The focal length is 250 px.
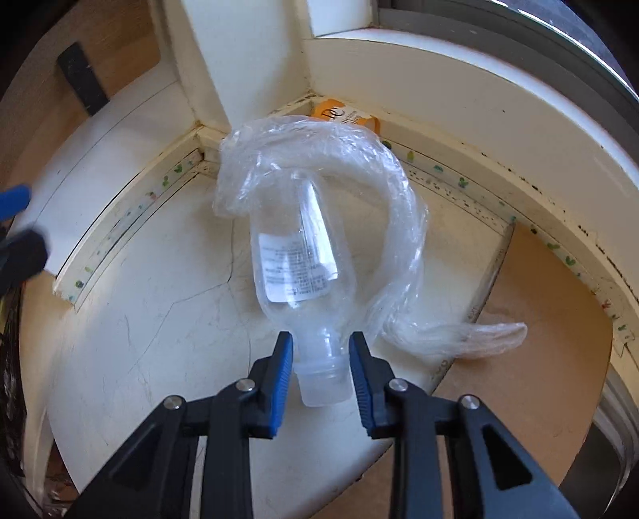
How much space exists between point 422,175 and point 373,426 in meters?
0.203

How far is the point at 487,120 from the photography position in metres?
0.125

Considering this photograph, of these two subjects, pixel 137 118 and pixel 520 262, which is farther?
pixel 137 118

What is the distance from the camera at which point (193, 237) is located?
0.650ft

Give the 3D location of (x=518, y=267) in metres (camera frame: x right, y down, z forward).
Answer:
(0.146, -0.005, 0.137)

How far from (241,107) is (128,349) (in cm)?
24.0

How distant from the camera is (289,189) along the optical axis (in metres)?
0.130

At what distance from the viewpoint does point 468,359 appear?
119 mm

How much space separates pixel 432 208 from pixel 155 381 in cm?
25.8

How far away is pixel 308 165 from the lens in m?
0.127

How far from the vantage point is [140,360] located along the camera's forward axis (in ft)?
0.495

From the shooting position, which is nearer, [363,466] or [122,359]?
[363,466]

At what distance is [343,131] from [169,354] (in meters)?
0.193

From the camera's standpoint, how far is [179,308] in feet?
0.550

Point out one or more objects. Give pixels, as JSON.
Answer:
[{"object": "brown cardboard sheet", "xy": [531, 339]}, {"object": "clear plastic bottle", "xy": [298, 272]}, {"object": "crumpled clear plastic bag", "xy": [340, 160]}]

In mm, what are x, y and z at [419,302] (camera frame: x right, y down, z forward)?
(63, 18, 146)

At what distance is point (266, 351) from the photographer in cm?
14.6

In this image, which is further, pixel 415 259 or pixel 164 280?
pixel 164 280
